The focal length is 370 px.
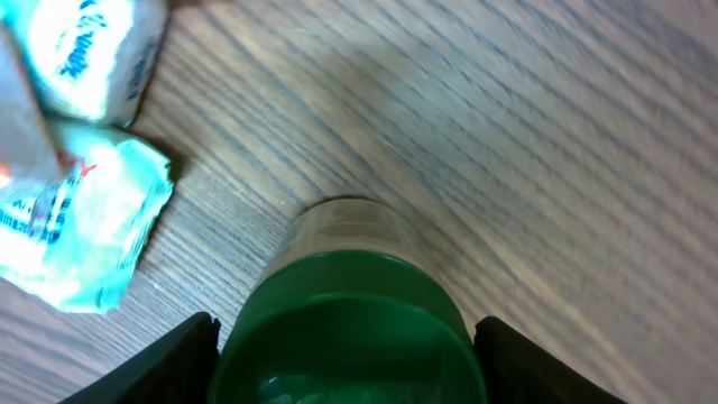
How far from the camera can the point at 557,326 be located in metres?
0.171

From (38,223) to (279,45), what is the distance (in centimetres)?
10.7

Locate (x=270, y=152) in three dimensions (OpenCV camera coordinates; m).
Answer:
(-0.035, -0.020, 0.152)

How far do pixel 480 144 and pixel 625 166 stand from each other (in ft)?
0.208

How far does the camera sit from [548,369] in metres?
0.066

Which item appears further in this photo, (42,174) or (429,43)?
(429,43)

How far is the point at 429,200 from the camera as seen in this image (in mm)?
157

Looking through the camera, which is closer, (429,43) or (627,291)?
(429,43)

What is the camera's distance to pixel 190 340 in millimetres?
78

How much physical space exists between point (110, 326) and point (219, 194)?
0.086 meters

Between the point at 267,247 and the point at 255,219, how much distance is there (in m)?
0.014

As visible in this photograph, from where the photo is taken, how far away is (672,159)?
0.152m

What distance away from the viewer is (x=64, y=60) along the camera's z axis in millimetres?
116

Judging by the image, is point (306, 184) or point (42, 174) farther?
point (306, 184)

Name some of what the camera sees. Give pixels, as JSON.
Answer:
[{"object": "green-capped jar", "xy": [353, 326]}]

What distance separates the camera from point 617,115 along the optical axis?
14.8 cm

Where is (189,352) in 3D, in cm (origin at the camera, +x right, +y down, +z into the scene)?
(-3.6, 3.3, 7.7)

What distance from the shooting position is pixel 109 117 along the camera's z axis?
5.12 inches
